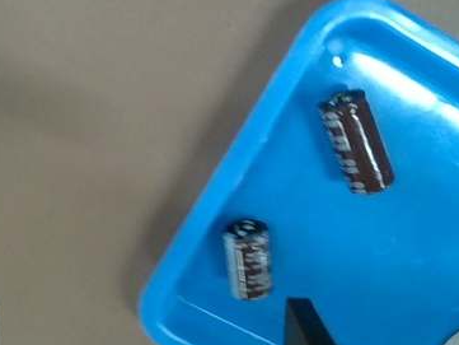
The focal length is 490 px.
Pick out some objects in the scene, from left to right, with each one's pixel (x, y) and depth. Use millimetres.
- black cylindrical capacitor: [246, 241]; 313 mm
- black cylindrical capacitor: [347, 117]; 291 mm

